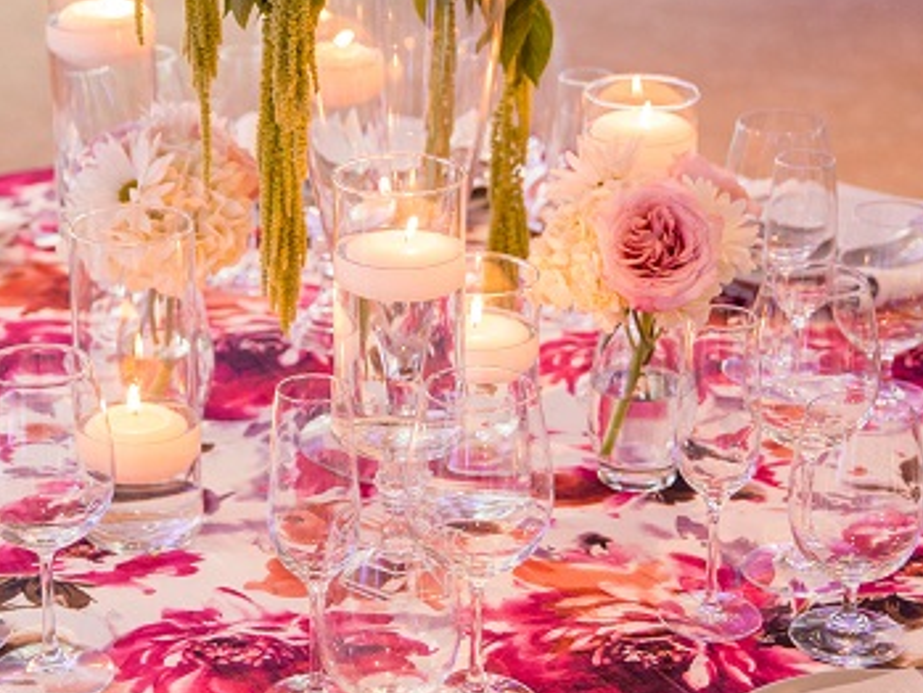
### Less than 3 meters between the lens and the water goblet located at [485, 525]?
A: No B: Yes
B

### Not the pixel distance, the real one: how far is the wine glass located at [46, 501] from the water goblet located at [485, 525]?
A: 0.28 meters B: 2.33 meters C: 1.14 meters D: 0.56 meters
A

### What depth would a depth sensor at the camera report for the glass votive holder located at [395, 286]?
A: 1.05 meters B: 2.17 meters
B

